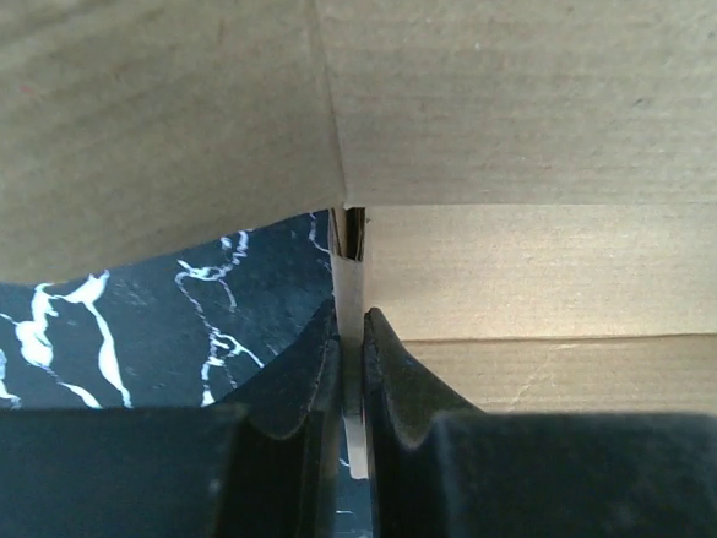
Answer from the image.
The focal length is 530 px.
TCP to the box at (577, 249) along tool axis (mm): 27
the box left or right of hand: right
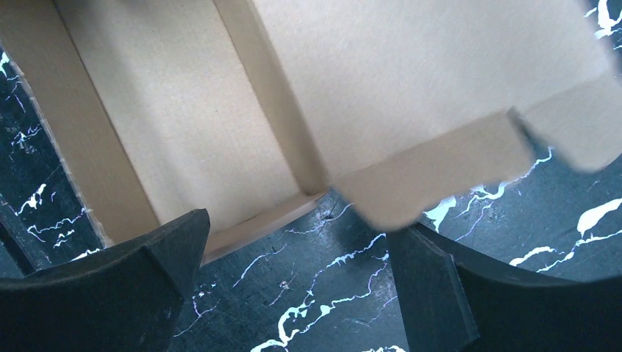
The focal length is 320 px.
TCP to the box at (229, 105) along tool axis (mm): 84
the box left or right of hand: left
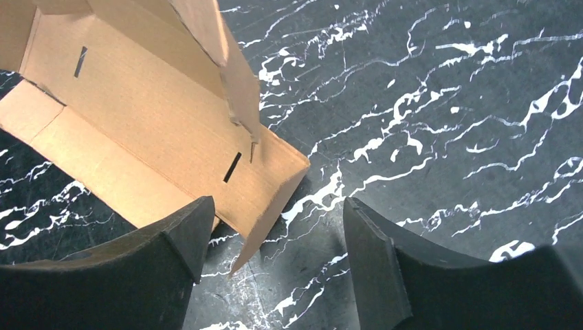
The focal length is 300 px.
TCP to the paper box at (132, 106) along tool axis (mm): 128
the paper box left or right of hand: left
